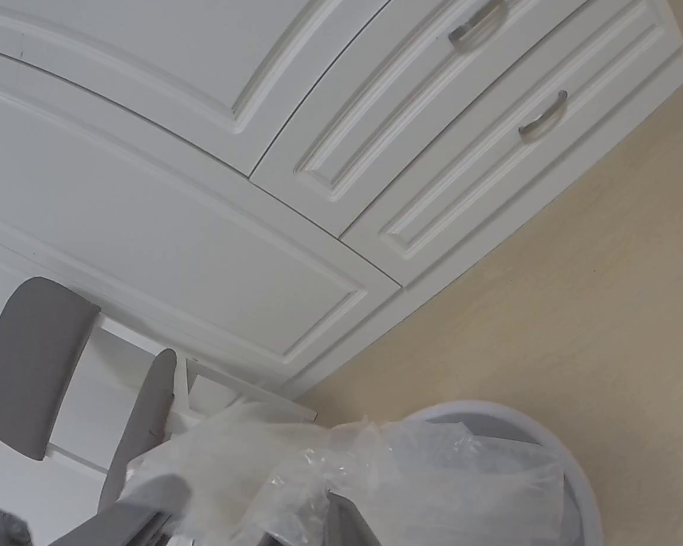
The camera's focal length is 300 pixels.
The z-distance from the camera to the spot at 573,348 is 37.8 cm.
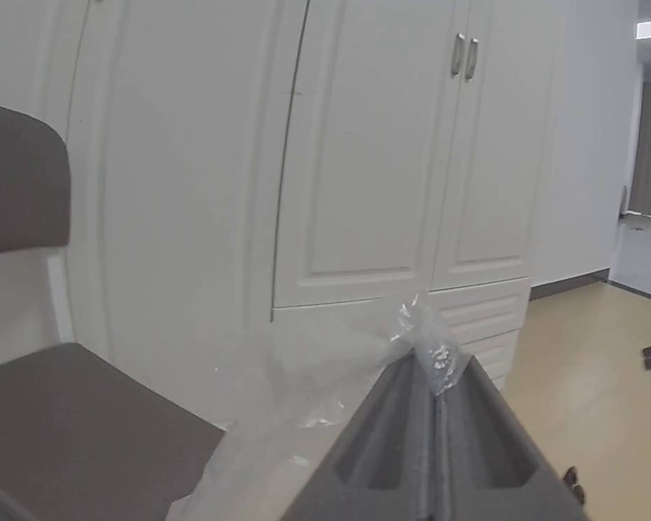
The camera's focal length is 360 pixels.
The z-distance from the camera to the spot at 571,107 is 157.9 cm.
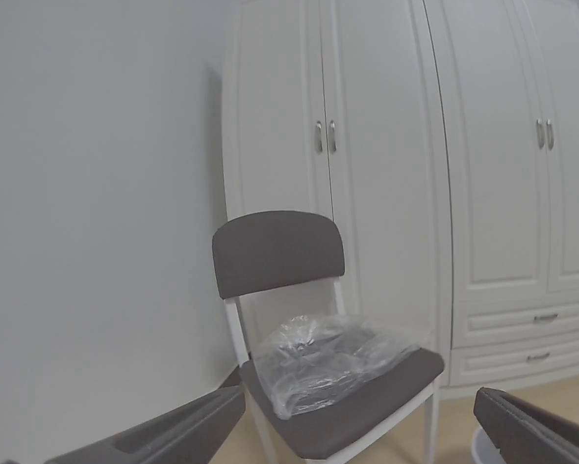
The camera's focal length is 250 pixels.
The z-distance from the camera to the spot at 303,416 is 36.6 cm.
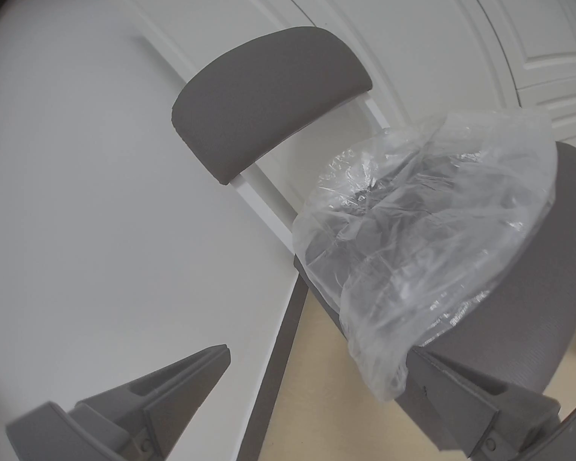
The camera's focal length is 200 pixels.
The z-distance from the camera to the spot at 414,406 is 7.7 cm.
